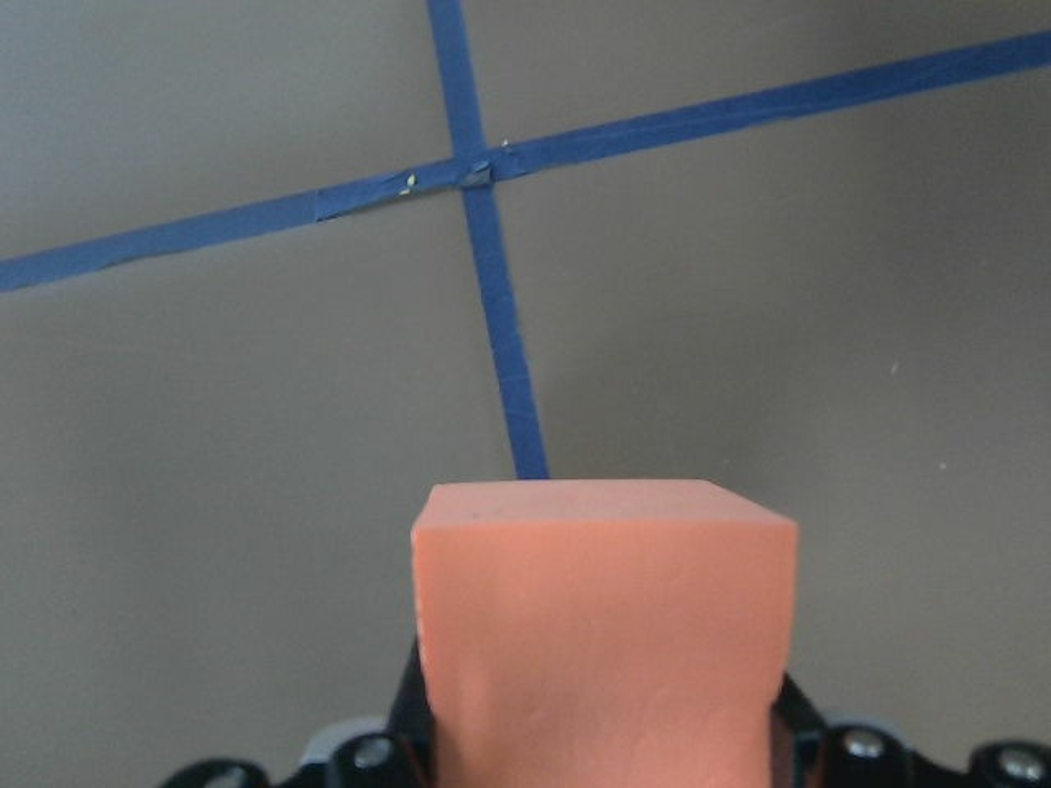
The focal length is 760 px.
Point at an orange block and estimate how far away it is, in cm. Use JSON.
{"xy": [603, 619], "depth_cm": 11.8}
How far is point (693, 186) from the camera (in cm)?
22.7
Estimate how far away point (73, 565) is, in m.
0.25
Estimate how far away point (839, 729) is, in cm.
11.2
